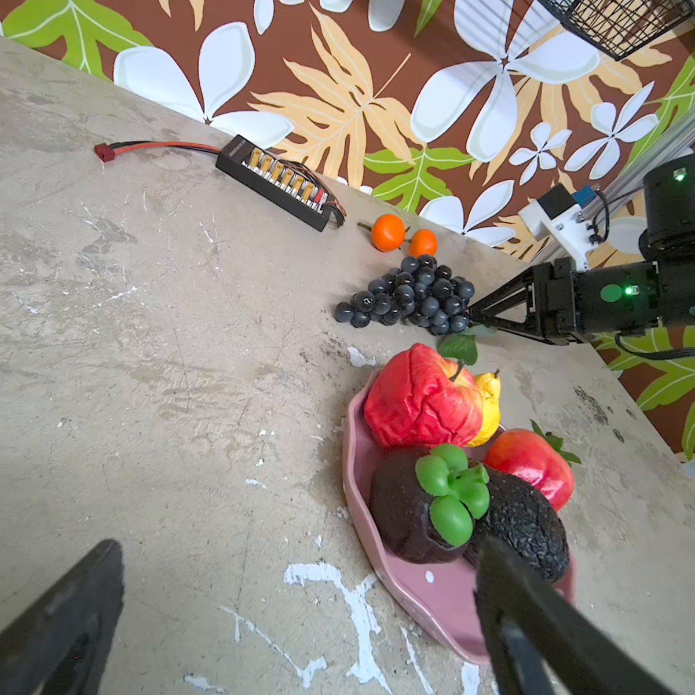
<question>if the hand moves 5.8 inches straight ahead, does it still fall short of the fruit bowl at column 432, row 589
(Y/N)</question>
<answer>N</answer>
<question>What's the distance between the gripper's fingertips and the bumpy dark avocado at column 520, row 519?</question>
<answer>7.5 inches</answer>
<question>In which direction and by how much should the end effector translate sideways to align with the fruit bowl at column 432, row 589?</question>
<answer>Right 3.1 inches</answer>
<question>Self-check: in my camera frame, up or down to aim at the fruit bowl at column 432, row 589?</question>
<answer>Down</answer>
